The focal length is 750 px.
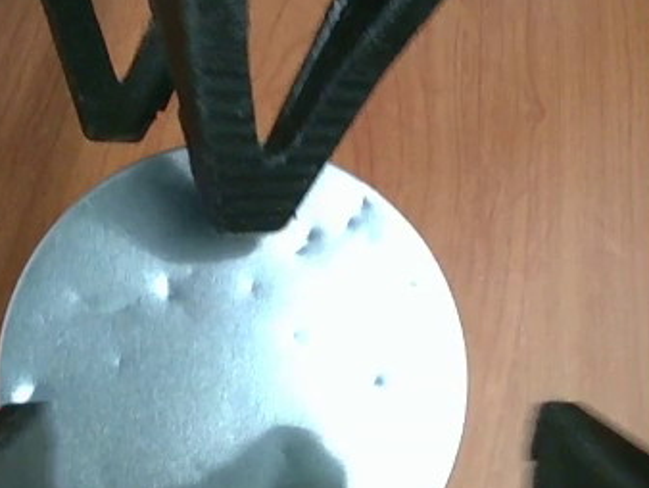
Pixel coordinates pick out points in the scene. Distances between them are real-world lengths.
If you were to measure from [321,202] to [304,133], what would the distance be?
0.022m

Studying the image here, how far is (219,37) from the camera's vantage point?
10.6 cm

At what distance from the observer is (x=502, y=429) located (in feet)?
0.810

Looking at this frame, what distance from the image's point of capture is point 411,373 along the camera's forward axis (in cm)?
13.7

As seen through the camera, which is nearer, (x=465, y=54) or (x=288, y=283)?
(x=288, y=283)

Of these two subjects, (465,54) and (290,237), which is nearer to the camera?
(290,237)

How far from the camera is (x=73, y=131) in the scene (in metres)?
0.251

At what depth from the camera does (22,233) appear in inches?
9.40

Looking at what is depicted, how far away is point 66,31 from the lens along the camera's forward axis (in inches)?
6.39

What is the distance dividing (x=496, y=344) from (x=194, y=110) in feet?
0.554

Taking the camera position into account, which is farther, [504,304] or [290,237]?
[504,304]

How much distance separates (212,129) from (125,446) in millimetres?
53

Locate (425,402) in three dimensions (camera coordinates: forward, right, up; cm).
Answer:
(13.7, 1.8, -2.8)

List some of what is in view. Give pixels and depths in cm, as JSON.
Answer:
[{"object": "lid", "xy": [237, 389], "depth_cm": 12.7}]

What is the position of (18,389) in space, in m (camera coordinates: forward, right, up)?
(0.124, -0.051, -0.024)

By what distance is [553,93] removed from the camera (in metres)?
0.286

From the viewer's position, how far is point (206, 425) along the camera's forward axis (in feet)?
0.412
